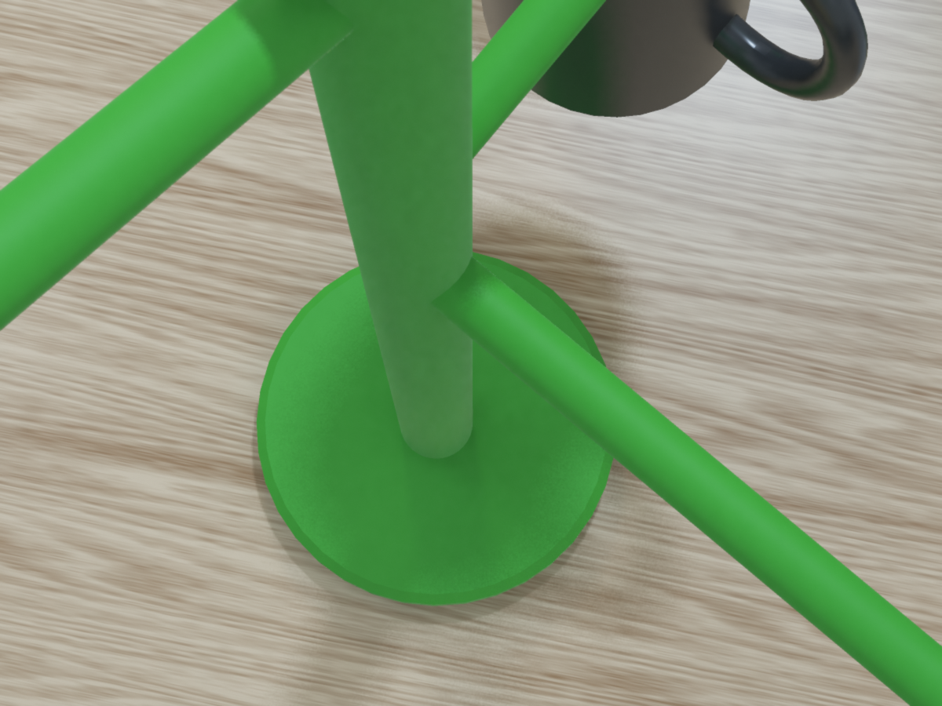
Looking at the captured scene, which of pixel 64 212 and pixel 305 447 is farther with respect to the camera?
pixel 305 447

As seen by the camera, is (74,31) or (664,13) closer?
(664,13)

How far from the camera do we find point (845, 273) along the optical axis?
665 mm

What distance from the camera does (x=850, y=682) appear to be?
0.643m

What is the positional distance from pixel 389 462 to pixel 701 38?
0.199 m

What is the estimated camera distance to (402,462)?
0.641 meters

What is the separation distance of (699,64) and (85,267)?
0.793 ft

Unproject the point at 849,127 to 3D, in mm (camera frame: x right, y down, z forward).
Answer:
(124, -74, 674)

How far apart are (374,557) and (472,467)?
0.041 metres

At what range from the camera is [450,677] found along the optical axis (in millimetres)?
643

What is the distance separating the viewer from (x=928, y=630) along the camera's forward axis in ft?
2.118

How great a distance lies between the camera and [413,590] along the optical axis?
0.634m

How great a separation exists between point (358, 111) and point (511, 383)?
37.4 centimetres

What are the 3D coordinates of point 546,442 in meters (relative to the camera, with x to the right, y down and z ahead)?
(0.024, 0.028, 0.642)

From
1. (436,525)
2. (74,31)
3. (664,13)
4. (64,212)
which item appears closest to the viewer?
(64,212)

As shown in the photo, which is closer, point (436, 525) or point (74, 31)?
point (436, 525)

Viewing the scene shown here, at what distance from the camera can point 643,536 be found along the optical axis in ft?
2.135

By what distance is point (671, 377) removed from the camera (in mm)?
659

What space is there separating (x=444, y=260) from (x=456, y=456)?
27.5cm

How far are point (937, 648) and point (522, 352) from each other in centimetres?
9.5

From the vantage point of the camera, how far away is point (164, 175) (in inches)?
8.70

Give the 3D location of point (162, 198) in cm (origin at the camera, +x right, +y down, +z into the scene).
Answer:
(-10.0, -5.0, 67.0)

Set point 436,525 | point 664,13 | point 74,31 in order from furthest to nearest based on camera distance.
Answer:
point 74,31, point 436,525, point 664,13
